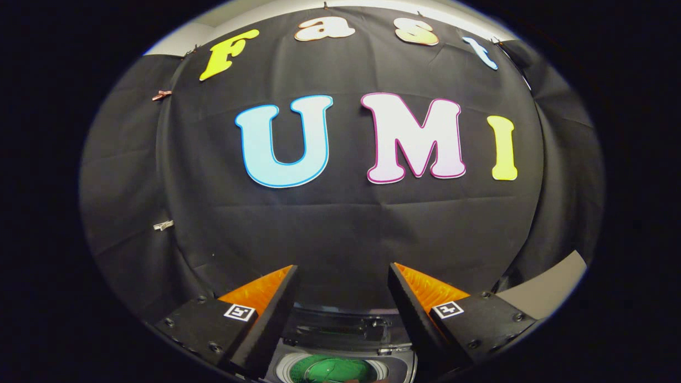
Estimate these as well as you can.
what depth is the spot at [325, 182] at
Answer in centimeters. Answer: 54 cm from the camera.
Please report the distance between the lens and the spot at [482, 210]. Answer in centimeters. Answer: I'd estimate 54 cm.
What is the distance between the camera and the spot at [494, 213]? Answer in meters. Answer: Looks like 0.54 m.
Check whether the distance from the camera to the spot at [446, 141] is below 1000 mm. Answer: yes
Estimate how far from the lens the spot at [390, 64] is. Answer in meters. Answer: I'd say 0.44 m.
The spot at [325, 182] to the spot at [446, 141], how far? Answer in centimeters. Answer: roughly 43 cm
